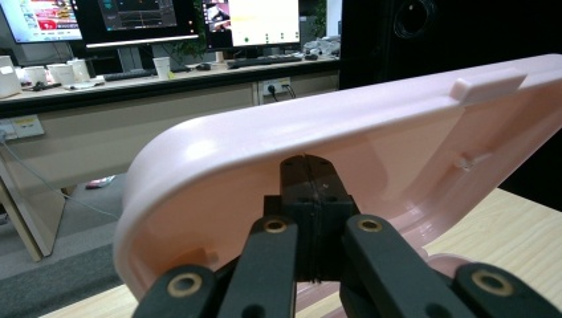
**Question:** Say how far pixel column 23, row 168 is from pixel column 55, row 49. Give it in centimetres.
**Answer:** 236 centimetres

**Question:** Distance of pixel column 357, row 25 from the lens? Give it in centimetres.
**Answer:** 123 centimetres

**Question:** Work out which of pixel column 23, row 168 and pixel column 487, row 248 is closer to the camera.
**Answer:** pixel column 487, row 248

